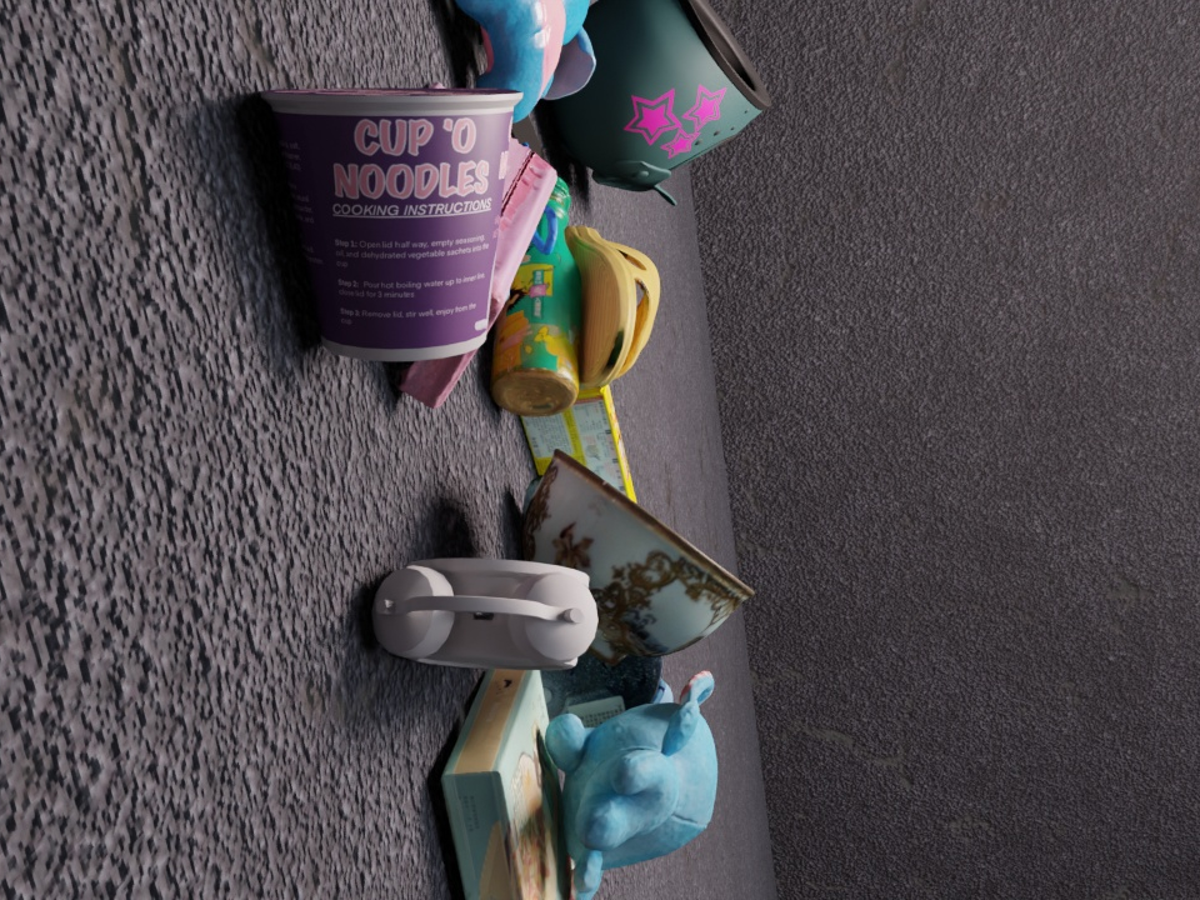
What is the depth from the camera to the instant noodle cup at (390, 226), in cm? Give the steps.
Opposite edges: (390, 88), (390, 362)
Actual span across the view ≈ 13.6 cm
Span in pixels = 362 − 88 = 274 px
Focal length ≈ 1150 px
Depth = focal length × actual span / span in pixels = 1150 × 13.6 / 274 = 57.1 cm
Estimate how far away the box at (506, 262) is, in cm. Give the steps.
Opposite edges: (541, 158), (424, 406)
Actual span across the view ≈ 17.5 cm
Span in pixels = √((541 − 424)² + (406 − 158)²) = 274 px
Depth = focal length × actual span / span in pixels = 1150 × 17.5 / 274 = 73.4 cm
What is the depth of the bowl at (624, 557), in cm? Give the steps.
Opposite edges: (533, 483), (722, 623)
Actual span across the view ≈ 15.3 cm
Span in pixels = √((722 − 533)² + (623 − 483)²) = 235 px
Depth = focal length × actual span / span in pixels = 1150 × 15.3 / 235 = 74.9 cm
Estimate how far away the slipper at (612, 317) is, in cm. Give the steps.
Opposite edges: (584, 225), (600, 388)
Actual span across the view ≈ 13.9 cm
Span in pixels = √((600 − 584)² + (388 − 225)²) = 164 px
Depth = focal length × actual span / span in pixels = 1150 × 13.9 / 164 = 97.5 cm
